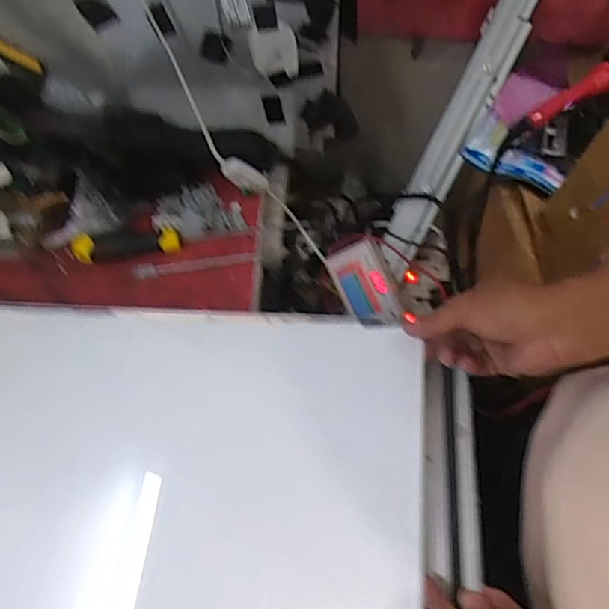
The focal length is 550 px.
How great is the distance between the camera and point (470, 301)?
16.38 inches

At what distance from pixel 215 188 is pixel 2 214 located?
0.686 feet

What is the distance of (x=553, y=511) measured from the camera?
36.2 centimetres

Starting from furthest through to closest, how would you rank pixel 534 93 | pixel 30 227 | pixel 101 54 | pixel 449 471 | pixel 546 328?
1. pixel 534 93
2. pixel 30 227
3. pixel 101 54
4. pixel 449 471
5. pixel 546 328

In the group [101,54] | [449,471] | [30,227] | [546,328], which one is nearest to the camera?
[546,328]

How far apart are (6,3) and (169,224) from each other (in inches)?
9.15

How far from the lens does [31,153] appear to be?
541 millimetres

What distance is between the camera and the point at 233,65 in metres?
0.494

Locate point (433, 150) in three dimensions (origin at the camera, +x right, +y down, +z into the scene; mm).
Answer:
(143, -172, 611)

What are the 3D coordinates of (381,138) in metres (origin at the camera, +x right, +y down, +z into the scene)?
(0.117, -0.251, 0.830)

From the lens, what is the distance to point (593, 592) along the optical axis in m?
0.290

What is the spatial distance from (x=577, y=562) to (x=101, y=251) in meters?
0.478

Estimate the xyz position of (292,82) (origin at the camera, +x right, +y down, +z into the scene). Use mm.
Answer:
(-11, -206, 510)

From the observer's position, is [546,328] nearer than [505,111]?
Yes

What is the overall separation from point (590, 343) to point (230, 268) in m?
0.342

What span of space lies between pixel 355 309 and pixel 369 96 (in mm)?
303

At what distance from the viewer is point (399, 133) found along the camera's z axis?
818 mm

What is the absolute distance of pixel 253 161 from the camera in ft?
1.901

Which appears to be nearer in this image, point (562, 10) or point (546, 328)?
point (546, 328)

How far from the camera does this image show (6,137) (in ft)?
1.721

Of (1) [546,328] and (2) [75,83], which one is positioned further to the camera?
(2) [75,83]

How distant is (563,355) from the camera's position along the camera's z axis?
37.8cm

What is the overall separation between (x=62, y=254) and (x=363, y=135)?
1.554ft
